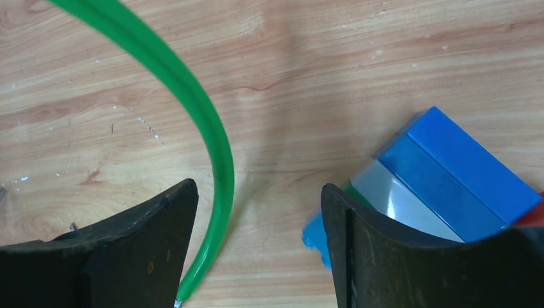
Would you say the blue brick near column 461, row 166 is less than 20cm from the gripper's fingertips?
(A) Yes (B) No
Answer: (A) Yes
